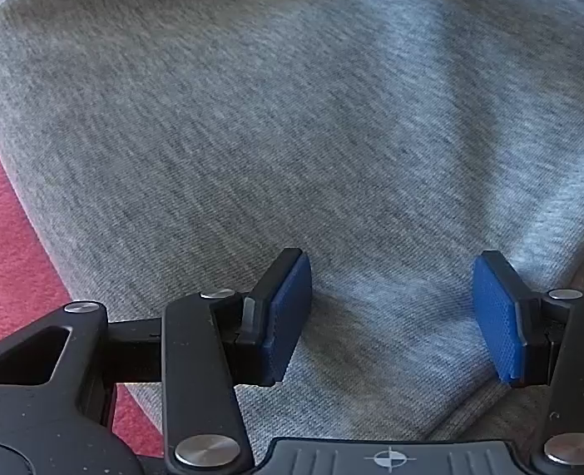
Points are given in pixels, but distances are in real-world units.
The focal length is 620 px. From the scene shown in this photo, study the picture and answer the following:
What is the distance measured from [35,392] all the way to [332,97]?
141 mm

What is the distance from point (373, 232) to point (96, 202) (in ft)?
0.272

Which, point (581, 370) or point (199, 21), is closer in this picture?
point (581, 370)

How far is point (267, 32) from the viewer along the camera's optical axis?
0.212m

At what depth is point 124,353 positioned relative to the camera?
0.107 meters

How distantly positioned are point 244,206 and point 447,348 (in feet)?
0.226

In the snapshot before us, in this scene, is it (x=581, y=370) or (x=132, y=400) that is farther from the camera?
(x=132, y=400)

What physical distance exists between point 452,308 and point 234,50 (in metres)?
0.114

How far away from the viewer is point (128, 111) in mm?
197

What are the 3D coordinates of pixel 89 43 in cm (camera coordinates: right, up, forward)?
(-7.5, 6.6, 21.0)

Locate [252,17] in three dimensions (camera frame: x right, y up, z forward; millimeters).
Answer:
(-16, 78, 215)

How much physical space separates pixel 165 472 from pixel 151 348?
36 mm

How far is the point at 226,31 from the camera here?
0.212 meters

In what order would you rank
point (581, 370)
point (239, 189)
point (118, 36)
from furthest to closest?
point (118, 36)
point (239, 189)
point (581, 370)

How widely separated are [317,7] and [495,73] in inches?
2.82

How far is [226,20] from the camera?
215 mm

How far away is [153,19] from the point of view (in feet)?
0.702

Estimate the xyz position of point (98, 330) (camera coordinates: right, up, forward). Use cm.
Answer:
(-3.3, -1.7, 10.3)

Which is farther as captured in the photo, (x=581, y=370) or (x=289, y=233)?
(x=289, y=233)

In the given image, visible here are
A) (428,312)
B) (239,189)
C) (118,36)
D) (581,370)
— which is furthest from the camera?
(118,36)

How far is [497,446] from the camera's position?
0.070m

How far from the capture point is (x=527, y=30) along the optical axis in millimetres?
199

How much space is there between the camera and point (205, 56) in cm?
20.7
